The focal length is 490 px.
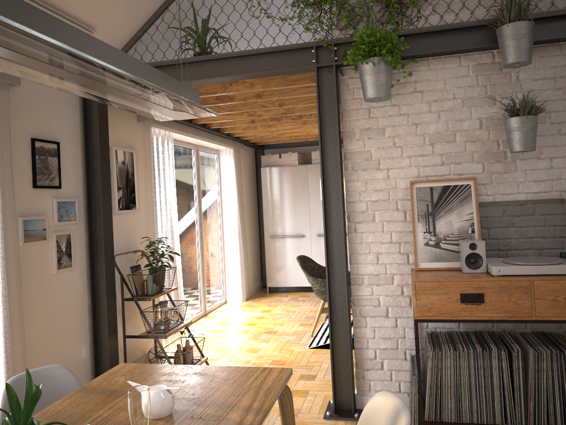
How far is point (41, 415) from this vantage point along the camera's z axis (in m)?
1.69

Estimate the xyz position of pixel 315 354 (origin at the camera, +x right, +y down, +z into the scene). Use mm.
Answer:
(302, 1524, 4575)

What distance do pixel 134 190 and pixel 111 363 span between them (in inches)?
59.5

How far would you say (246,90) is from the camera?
13.4ft

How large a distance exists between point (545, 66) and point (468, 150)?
0.69 metres

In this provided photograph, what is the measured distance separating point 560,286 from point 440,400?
92 centimetres

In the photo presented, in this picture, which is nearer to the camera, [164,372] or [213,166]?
[164,372]

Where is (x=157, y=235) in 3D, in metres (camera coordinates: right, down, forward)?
(-1.23, 0.43, 4.78)

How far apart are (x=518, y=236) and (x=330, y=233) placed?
119 cm

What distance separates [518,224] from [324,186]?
1257 mm

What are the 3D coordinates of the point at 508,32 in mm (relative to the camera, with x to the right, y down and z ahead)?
(1332, -941, 2896)

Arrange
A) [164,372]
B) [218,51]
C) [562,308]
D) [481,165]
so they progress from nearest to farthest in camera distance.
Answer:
[164,372]
[562,308]
[481,165]
[218,51]

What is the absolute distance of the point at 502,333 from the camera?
306 cm

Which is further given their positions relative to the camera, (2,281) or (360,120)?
(360,120)

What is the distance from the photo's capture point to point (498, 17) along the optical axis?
2.95 metres

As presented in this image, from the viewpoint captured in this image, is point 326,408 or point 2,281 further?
point 326,408

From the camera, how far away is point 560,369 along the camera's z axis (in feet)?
8.69

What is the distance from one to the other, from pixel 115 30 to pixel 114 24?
0.06m

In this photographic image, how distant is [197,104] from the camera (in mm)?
1882

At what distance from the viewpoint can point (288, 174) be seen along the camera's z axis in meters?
7.73

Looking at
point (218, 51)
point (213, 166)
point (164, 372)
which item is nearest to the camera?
point (164, 372)

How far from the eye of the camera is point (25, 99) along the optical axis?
127 inches

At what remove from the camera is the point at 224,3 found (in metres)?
4.23
